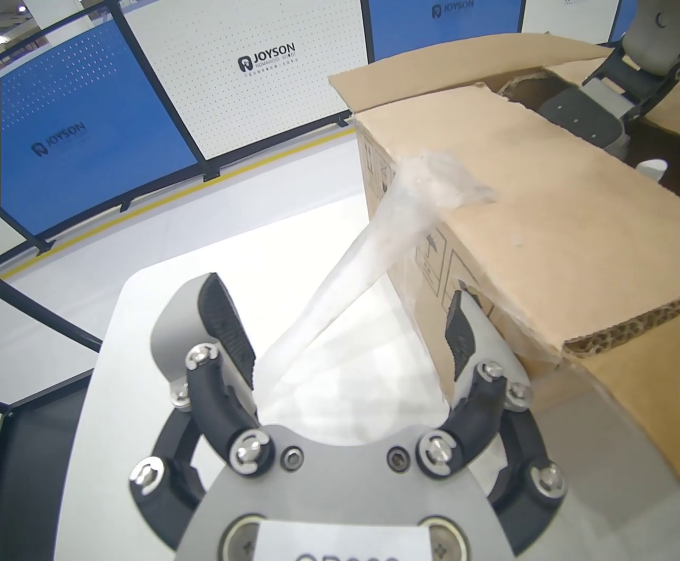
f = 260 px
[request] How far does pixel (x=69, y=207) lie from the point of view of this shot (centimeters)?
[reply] 170.6 centimeters
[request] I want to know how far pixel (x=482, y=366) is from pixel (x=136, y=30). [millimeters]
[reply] 2264 millimeters
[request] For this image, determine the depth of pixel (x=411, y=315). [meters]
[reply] 0.247 meters
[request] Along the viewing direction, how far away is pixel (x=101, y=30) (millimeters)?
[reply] 1216 millimeters
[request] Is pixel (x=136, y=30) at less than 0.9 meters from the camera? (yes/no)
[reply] No
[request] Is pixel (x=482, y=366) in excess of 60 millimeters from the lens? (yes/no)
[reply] Yes
